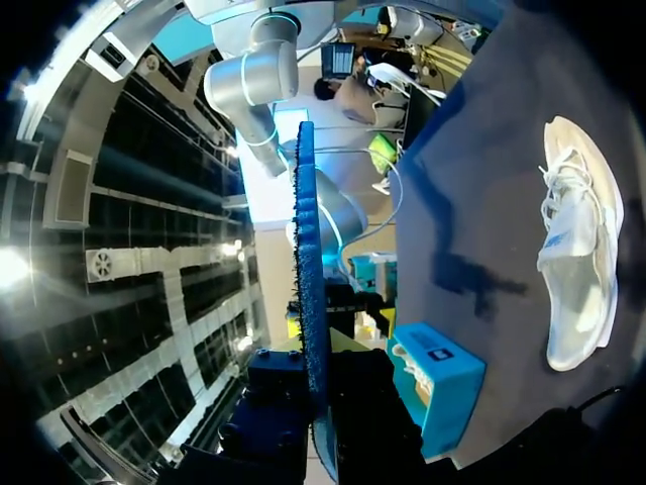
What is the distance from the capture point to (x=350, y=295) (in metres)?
0.300

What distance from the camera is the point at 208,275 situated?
16.637 ft

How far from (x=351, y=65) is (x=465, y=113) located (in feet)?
7.497

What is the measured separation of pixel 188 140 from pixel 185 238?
249.3 centimetres

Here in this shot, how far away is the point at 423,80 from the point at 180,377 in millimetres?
6611

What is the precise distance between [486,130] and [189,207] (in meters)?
5.458

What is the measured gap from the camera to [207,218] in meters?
5.077

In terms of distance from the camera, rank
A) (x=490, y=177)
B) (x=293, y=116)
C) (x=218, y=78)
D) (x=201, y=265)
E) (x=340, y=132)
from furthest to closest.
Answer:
(x=201, y=265)
(x=340, y=132)
(x=293, y=116)
(x=490, y=177)
(x=218, y=78)

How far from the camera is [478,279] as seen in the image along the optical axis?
0.374 m

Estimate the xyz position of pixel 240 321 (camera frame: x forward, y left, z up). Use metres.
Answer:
(6.311, 2.600, -2.405)

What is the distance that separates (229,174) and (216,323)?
14.536ft

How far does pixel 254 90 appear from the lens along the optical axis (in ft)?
0.983

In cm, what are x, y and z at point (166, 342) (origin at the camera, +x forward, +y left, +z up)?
(334.1, 330.0, -201.0)

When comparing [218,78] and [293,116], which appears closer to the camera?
[218,78]

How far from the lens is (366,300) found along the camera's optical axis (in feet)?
0.962

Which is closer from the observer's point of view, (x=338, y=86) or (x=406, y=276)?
(x=406, y=276)

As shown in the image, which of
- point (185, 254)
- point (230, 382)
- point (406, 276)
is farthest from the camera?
point (230, 382)

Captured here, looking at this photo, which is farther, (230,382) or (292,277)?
(230,382)

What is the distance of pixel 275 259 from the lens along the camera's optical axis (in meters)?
2.405

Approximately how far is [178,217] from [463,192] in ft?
16.954

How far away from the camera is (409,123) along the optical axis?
86.6 cm

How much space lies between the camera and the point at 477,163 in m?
0.338

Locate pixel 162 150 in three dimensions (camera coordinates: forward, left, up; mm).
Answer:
(3384, 3513, 2160)
